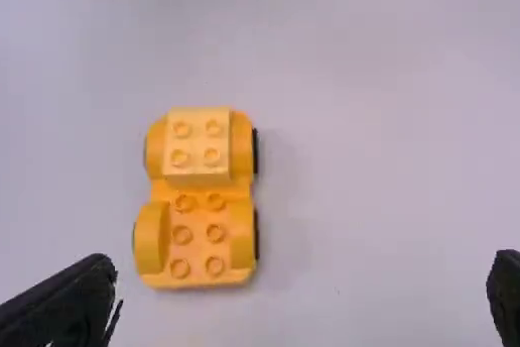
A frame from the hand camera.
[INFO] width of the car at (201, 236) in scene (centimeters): 5.3
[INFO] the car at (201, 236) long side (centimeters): 8.8
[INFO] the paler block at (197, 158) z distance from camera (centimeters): 19.4
